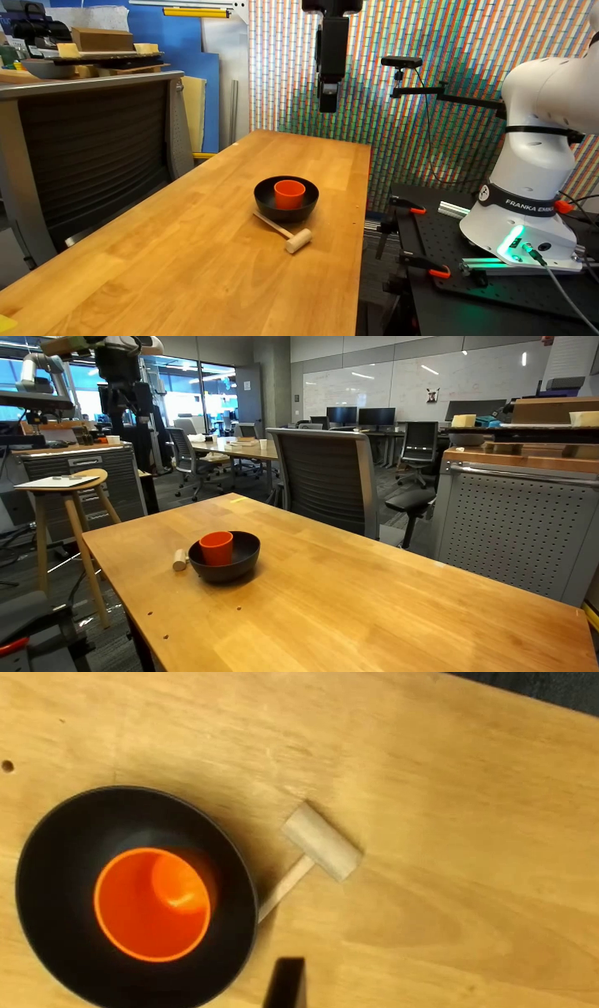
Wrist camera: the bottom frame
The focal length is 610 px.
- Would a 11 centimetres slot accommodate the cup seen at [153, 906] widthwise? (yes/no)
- Yes
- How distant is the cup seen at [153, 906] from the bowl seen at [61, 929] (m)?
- They're about 0.073 metres apart.
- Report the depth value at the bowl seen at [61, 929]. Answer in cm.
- It's about 48.2 centimetres away.
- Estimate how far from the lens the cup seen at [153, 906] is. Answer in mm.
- Roughly 484 millimetres from the viewpoint.
